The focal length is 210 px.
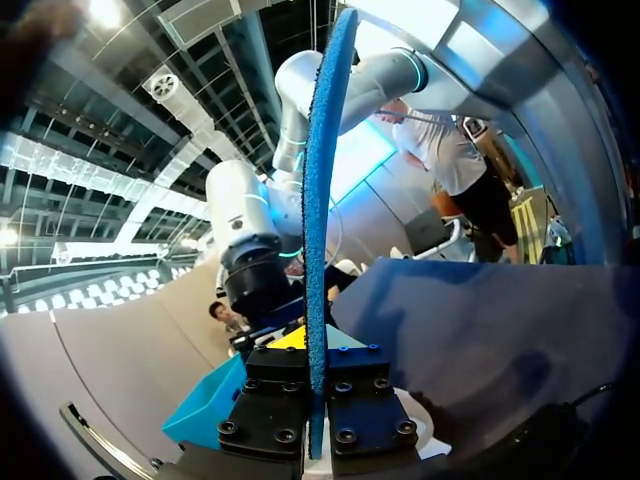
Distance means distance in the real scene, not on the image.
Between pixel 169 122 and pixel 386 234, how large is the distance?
521.0 centimetres

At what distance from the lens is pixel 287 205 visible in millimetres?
368

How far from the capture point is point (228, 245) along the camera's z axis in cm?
25.2

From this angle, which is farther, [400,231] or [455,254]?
[400,231]

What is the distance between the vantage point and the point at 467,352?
212mm

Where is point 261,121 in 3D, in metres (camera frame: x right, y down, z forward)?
(-1.750, -3.817, 5.580)

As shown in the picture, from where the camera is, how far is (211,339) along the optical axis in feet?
6.948

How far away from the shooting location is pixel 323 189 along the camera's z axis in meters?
0.062

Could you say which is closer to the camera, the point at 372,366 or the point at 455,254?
the point at 372,366

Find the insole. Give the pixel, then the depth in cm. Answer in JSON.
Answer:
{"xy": [322, 201], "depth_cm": 6.3}

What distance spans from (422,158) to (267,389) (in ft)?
4.332

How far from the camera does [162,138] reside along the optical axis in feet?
11.412

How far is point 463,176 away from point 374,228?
1145 millimetres

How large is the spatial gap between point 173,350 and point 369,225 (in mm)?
2483

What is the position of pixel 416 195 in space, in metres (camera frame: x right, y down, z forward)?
(0.950, -0.479, 1.854)

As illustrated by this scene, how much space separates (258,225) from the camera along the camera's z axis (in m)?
0.271

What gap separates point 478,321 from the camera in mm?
240

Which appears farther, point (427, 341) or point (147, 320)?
point (147, 320)
